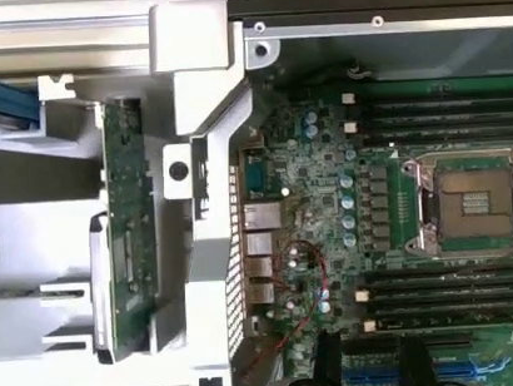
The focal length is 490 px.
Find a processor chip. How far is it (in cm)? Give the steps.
Location: (474, 197)
Edges: (474, 169), (478, 236)
Span in pixels = √((478 − 474)² + (236 − 169)²) = 67 px
True span ≈ 4.8 cm
Depth = focal length × true span / span in pixels = 490 × 4.8 / 67 = 35.1 cm
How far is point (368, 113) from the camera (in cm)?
35.2
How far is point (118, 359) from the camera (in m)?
0.29
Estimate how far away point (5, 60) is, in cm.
37.8
